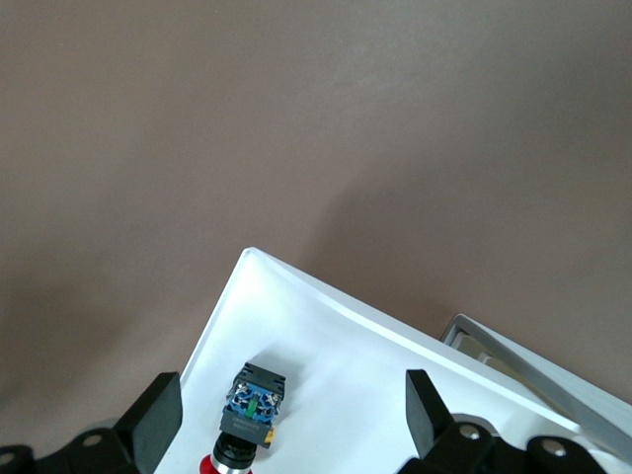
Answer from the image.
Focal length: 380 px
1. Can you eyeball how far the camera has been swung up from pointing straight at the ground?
6°
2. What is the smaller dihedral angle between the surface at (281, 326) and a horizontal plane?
7°
